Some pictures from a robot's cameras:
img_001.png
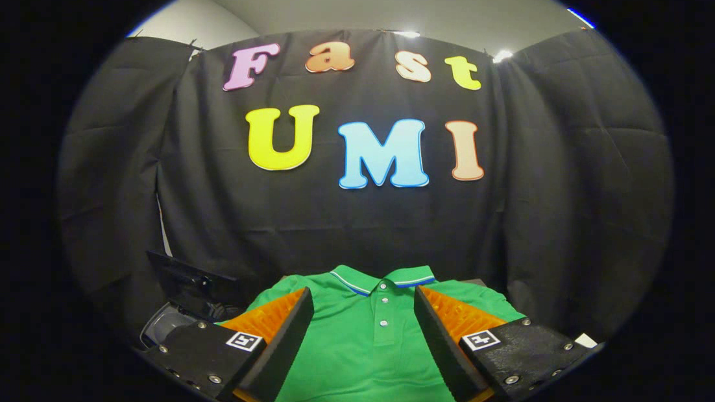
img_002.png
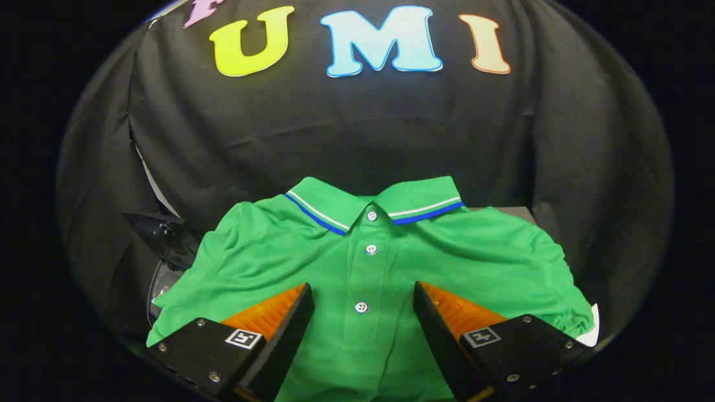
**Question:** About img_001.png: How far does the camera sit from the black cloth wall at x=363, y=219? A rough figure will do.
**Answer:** Its depth is about 80 cm.

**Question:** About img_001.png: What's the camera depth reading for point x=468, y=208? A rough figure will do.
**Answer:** It's roughly 78 cm from the lens.

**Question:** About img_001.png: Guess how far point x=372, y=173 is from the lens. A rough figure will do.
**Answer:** Maybe 79 cm.

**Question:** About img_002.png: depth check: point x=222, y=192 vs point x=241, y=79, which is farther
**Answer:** The farther one is point x=222, y=192.

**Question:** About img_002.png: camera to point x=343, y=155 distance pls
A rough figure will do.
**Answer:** 67 cm, roughly.

